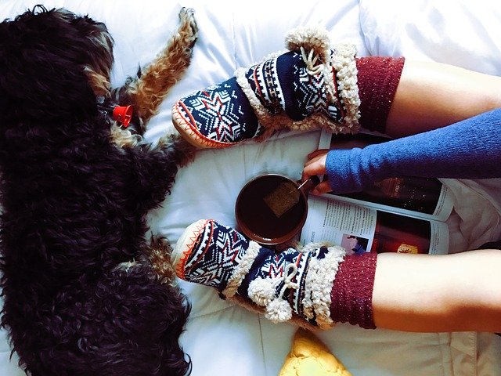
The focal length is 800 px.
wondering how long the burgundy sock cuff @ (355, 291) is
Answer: 9.6 centimetres.
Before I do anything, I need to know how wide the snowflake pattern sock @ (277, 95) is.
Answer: 10.2 centimetres.
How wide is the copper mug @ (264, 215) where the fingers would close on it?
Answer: 10.6 centimetres.
